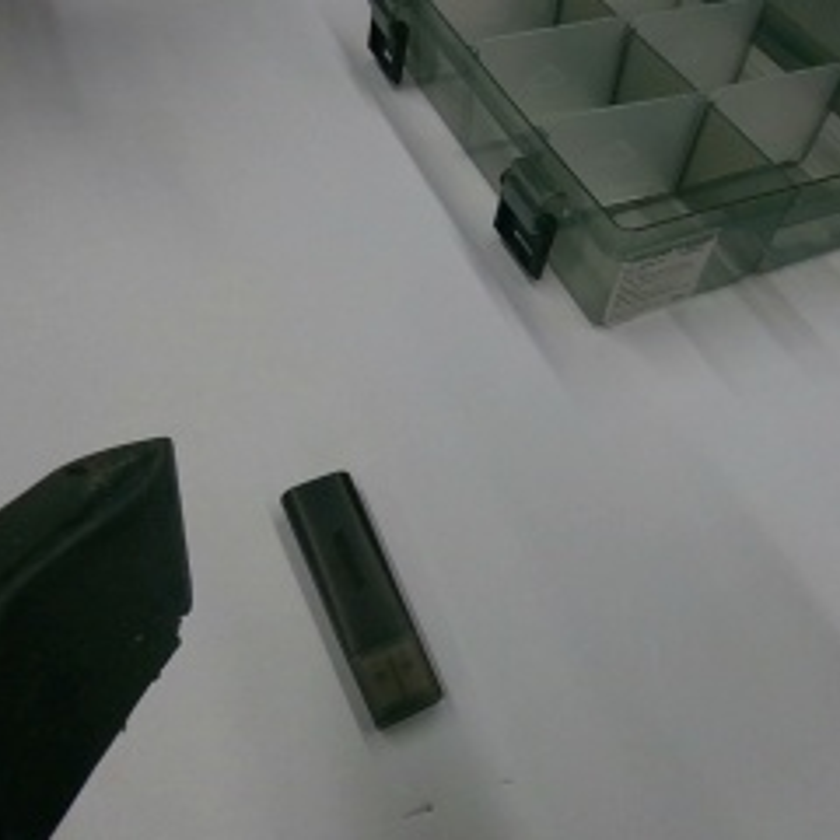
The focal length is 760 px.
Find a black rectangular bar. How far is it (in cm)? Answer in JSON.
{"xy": [362, 603], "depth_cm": 17.6}
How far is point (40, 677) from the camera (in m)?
0.060
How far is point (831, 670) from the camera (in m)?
0.185
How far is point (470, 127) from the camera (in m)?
0.273
